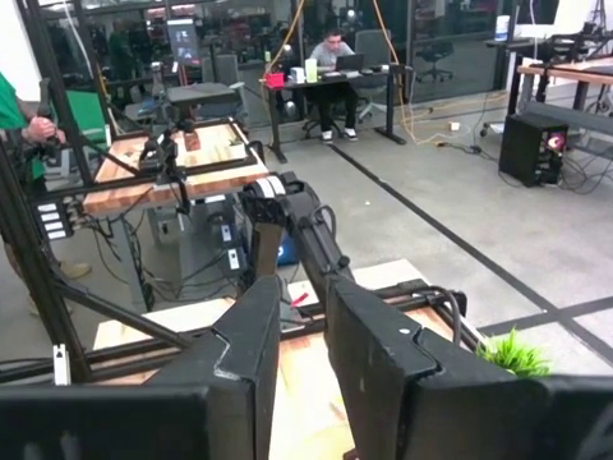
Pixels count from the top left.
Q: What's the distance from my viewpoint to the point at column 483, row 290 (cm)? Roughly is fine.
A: 233 cm.
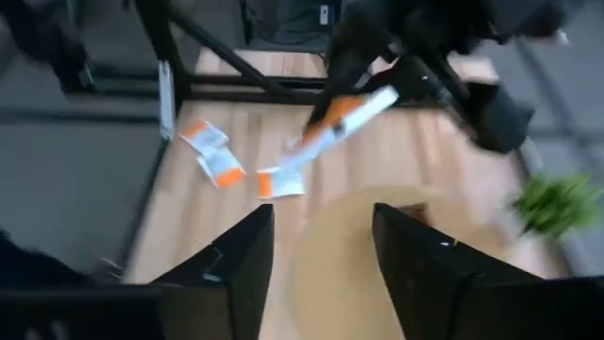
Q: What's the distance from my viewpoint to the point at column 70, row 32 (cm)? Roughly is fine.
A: 65 cm.
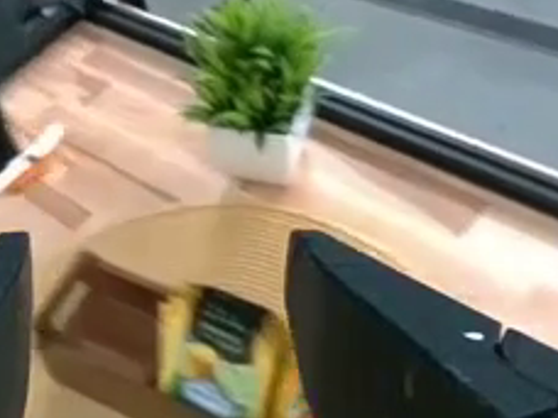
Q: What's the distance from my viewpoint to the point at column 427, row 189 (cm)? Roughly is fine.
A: 64 cm.
